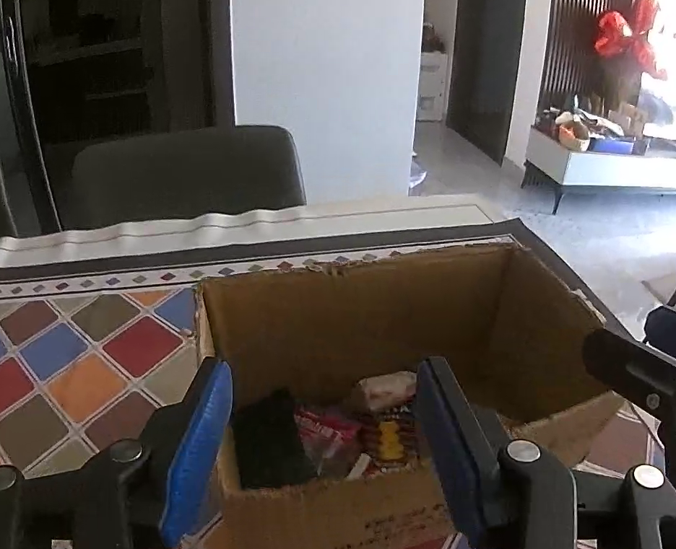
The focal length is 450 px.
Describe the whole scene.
An open cardboard box holding a few packets and other small items sits on a table with a colorful diamond-patterned cover. Black gripper fingers, with blue on at least one of them, reach in from the bottom of the view. Behind the table are a dark chair, a white wall and a bright room with a cluttered low cabinet.
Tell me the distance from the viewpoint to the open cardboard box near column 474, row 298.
The distance between the lens and the open cardboard box near column 474, row 298 is 332 mm.
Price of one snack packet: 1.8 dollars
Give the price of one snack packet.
1.8 dollars
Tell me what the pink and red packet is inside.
The cardboard box
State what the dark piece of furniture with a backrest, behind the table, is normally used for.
It is normally used for sitting on.
